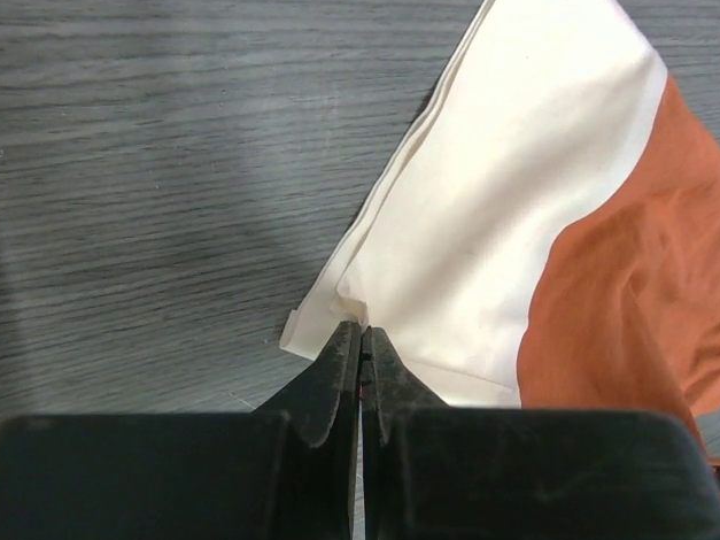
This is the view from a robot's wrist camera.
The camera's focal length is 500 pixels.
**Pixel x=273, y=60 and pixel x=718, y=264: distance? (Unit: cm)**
about 24.0 centimetres

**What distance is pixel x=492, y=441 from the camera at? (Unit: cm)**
about 3.3 centimetres

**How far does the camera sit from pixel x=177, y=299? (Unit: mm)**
about 133 millimetres

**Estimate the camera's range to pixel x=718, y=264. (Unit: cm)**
about 24.5 centimetres

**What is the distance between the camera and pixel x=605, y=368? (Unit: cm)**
about 20.8 centimetres

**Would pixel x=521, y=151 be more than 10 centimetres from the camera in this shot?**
yes

